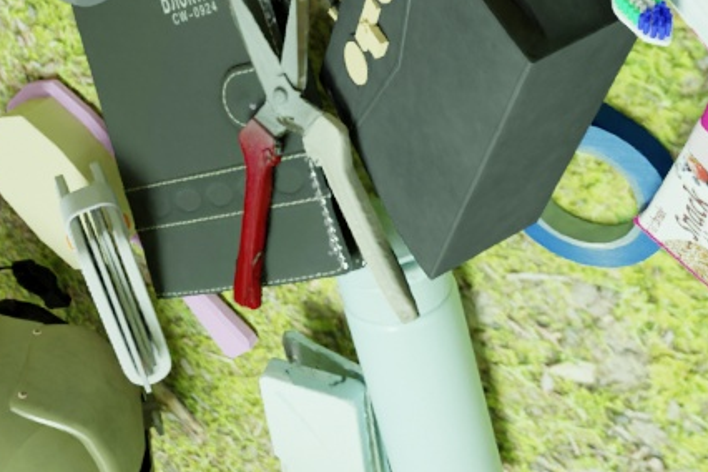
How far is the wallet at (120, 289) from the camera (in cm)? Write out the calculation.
Endpoints: (89, 170), (160, 383)
True span ~ 13.3 cm
Apparent span = sqrt((160 - 89)**2 + (383 - 170)**2) = 225 px
Focal length ~ 1530 px
Depth = focal length * true span / apparent span = 1530 * 13.3 / 225 = 90.4 cm
